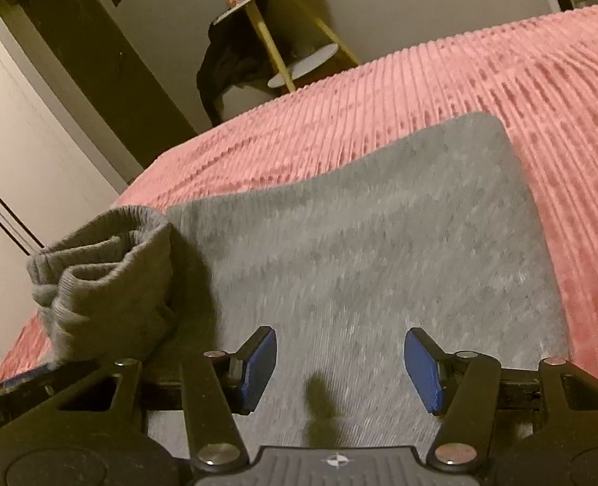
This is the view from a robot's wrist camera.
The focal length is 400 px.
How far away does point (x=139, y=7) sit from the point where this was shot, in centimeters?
I'd estimate 212.2 centimeters.
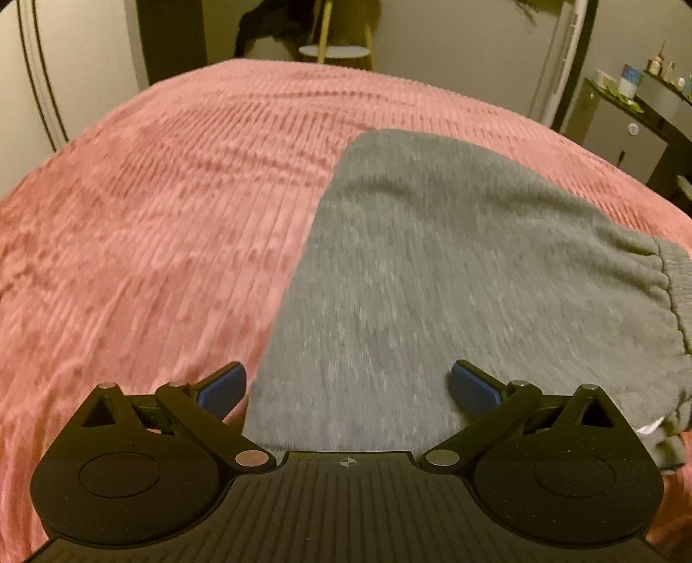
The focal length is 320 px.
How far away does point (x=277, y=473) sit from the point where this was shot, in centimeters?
I'd estimate 5.7 centimeters.
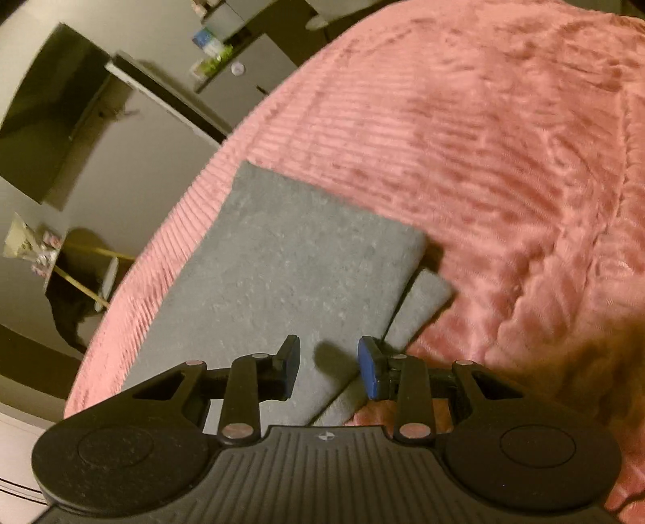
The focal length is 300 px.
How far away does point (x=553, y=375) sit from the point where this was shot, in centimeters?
I'd estimate 10.4 centimeters.
